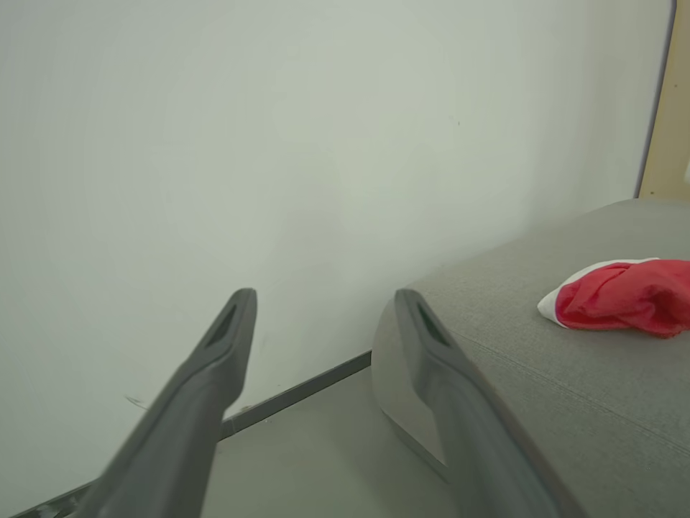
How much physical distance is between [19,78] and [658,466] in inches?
35.34

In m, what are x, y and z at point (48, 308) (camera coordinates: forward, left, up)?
(0.539, 0.487, -0.080)

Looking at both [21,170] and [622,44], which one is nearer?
[21,170]

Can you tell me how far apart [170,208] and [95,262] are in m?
0.153

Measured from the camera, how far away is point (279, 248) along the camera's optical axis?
754mm

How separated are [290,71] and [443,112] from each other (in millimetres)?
428

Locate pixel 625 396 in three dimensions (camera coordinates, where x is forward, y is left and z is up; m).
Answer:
(0.364, -0.300, -0.146)

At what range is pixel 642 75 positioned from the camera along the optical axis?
4.902 ft

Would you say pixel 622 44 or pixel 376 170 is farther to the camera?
pixel 622 44

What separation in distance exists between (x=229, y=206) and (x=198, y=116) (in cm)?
16.4

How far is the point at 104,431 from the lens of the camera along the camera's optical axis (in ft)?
2.069

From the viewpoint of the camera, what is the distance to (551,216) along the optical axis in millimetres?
1372

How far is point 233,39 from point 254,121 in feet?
0.448

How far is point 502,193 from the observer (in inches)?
45.39

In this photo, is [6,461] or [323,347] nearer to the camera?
[6,461]

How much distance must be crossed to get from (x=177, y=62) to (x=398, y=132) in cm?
49.2

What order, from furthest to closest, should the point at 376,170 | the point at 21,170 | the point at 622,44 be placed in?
the point at 622,44 → the point at 376,170 → the point at 21,170

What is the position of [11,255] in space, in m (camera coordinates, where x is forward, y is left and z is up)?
(0.498, 0.511, 0.006)

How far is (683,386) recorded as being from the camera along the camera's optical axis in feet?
1.155

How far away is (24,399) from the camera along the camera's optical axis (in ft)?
1.784

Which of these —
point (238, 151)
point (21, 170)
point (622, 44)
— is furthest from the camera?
point (622, 44)

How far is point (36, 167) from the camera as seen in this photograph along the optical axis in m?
0.496

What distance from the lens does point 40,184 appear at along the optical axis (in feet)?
1.648
